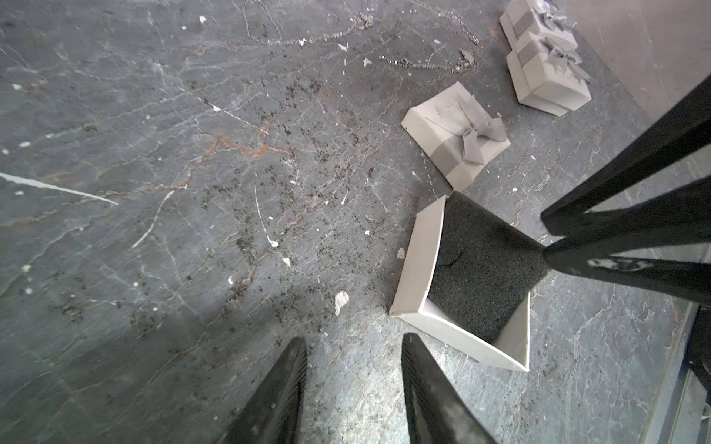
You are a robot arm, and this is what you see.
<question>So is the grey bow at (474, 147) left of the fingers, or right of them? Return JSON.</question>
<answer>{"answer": "right"}</answer>
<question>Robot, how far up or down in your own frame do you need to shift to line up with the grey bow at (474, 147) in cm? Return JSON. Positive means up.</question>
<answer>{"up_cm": 4.2}</answer>
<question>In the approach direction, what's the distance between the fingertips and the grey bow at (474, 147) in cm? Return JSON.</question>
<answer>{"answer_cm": 13.3}</answer>
